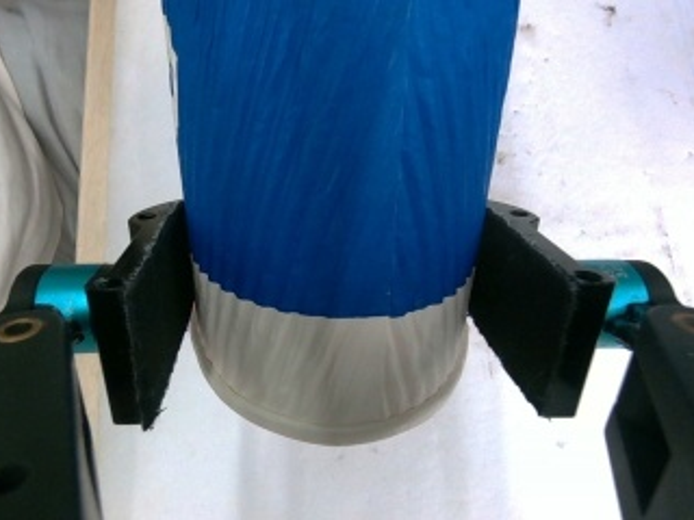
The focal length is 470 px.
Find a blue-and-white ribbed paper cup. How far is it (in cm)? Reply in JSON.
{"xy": [339, 92], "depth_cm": 6.7}
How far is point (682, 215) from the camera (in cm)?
22.8
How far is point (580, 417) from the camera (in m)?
0.202
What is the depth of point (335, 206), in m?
0.074
